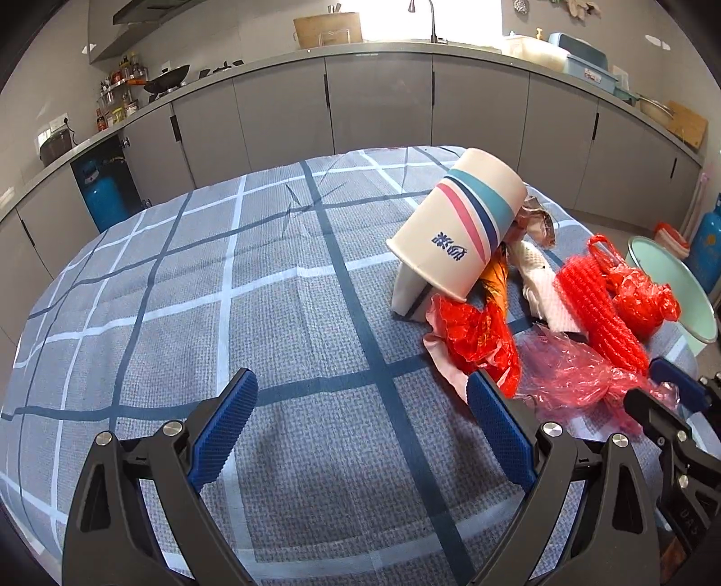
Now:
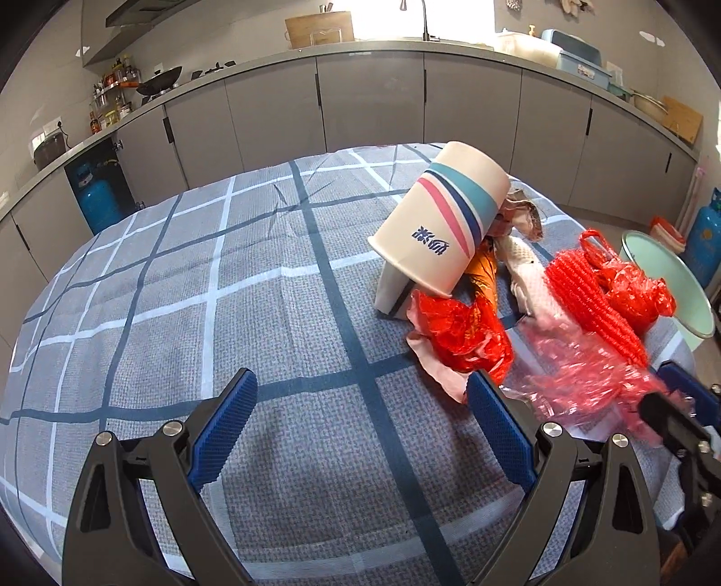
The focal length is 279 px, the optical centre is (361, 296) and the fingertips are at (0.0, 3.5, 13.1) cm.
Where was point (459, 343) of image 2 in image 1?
[472, 350]
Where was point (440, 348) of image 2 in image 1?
[454, 353]
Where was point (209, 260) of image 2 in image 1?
[222, 259]
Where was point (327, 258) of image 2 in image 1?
[342, 259]
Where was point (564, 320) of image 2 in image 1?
[574, 325]
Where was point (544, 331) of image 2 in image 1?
[554, 335]
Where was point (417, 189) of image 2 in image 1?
[437, 194]
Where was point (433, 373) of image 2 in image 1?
[447, 375]
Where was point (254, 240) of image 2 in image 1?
[268, 240]
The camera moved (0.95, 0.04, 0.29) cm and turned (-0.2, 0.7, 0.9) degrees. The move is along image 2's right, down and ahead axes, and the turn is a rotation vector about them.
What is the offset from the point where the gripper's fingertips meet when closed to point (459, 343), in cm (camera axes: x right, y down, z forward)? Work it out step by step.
In image 1: (472, 350)
Lens distortion: too large to triangulate
Estimated depth: about 13.6 cm
Right of the camera: about 5.1 cm
Down from the camera: about 2.4 cm
Offset = (right, down, depth) - fingertips = (5.1, 2.4, 13.6) - (0.0, 3.5, 13.1) = (5.1, -1.1, 0.5) cm
Between the fingers? no
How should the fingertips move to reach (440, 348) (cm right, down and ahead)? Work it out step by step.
In image 1: (454, 353)
Lens distortion: too large to triangulate
Estimated depth: about 13.6 cm
Right of the camera: about 4.0 cm
Down from the camera: about 2.7 cm
Offset = (right, down, depth) - fingertips = (4.0, 2.7, 13.6) - (0.0, 3.5, 13.1) = (4.0, -0.8, 0.5) cm
Between the fingers? maybe
